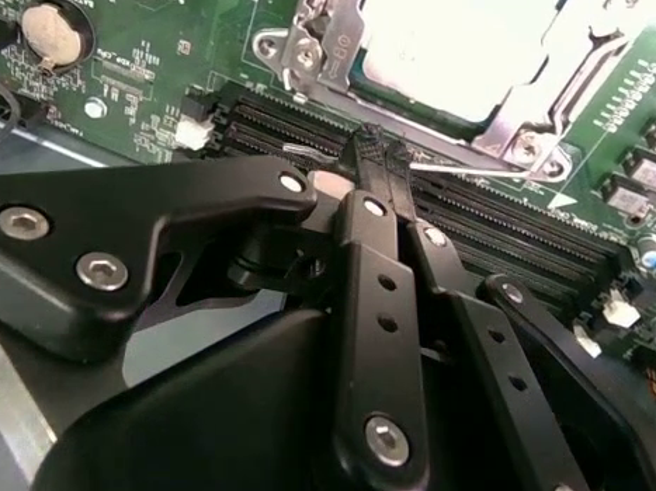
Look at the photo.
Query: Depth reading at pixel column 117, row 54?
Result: 17.5 centimetres
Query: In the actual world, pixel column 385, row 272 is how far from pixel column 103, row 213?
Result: 4.6 centimetres
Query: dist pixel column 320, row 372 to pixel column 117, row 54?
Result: 14.3 centimetres
